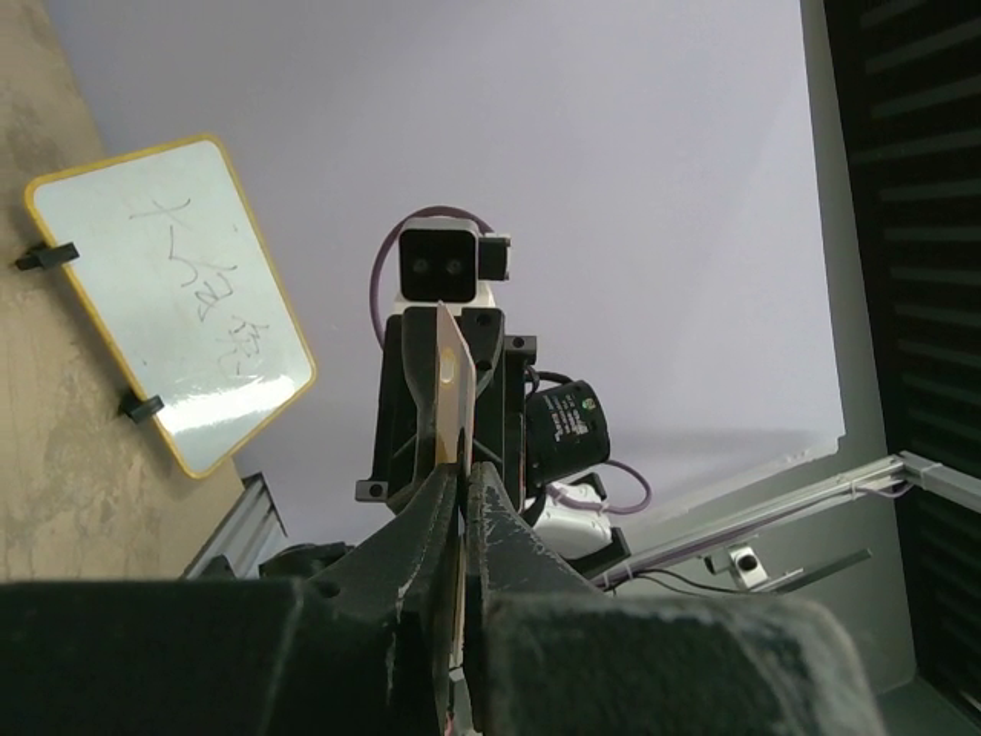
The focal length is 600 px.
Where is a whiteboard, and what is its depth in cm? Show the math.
Location: (172, 275)
Opposite edges: (114, 158), (261, 427)
Size in pixels = √((261 - 114)² + (427 - 158)²) = 307 px
Physical size ≈ 29.5 cm
Depth = focal length · physical size / size in pixels = 600 · 29.5 / 307 = 57.7 cm
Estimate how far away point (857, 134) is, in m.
2.285
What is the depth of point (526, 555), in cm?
8.7
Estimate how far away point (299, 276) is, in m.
0.759
